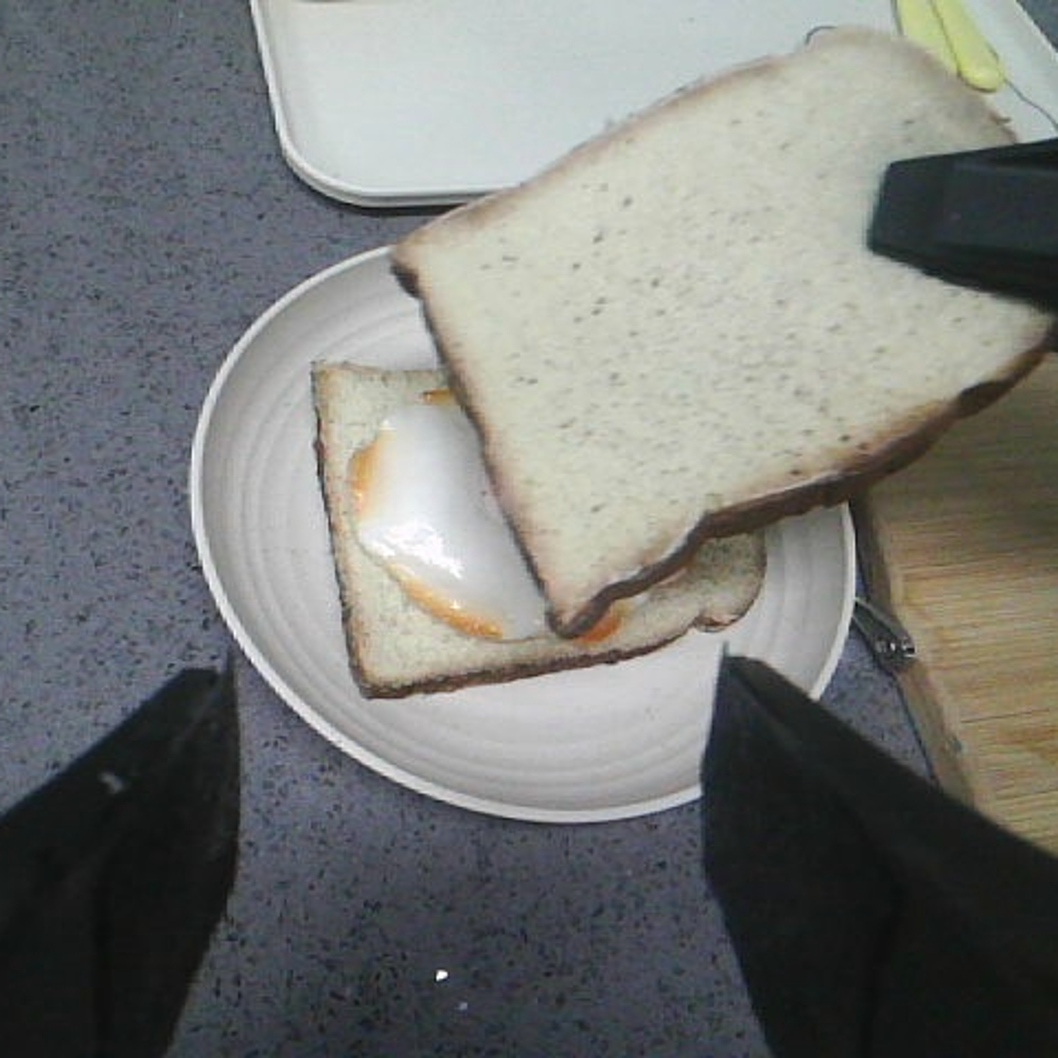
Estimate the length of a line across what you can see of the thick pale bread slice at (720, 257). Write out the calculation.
Real span ≈ 10.4 cm
Edge pixels: (649, 111), (839, 498)
Span in pixels = √((839 - 649)² + (498 - 111)²) = 431 px
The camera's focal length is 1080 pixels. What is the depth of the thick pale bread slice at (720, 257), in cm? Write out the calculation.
Depth = focal length · real span / span in pixels = 1080 · 10.4 / 431 = 26.1 cm
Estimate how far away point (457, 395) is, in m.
0.258
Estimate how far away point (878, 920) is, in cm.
8.0
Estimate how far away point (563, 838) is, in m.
0.292
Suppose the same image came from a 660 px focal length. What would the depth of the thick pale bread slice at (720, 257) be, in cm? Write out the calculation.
Depth = focal length · real span / span in pixels = 660 · 10.4 / 431 = 15.9 cm
